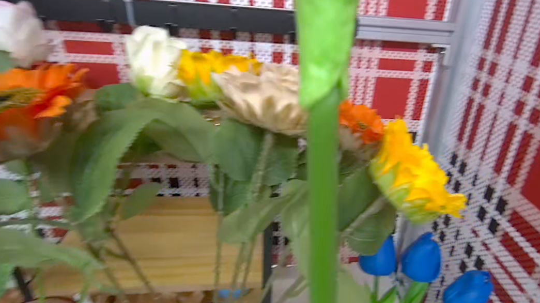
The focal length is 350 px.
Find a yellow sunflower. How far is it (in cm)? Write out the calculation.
Location: (409, 177)
Opposite edges: (382, 140), (439, 215)
Apparent size = √((439 − 382)² + (215 − 140)²) = 94 px
True size ≈ 5.9 cm
Depth = focal length × true size / apparent size = 350 × 5.9 / 94 = 22.0 cm
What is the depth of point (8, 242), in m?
0.226
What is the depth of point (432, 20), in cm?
55.9
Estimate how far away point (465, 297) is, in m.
0.282
